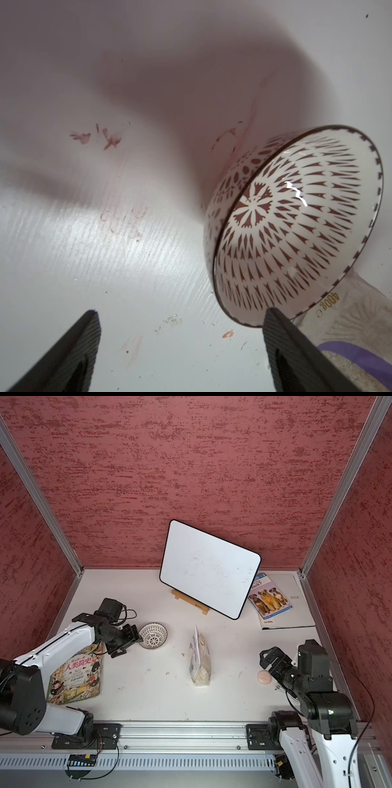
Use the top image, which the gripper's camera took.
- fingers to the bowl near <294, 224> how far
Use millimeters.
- It measures 116 millimeters.
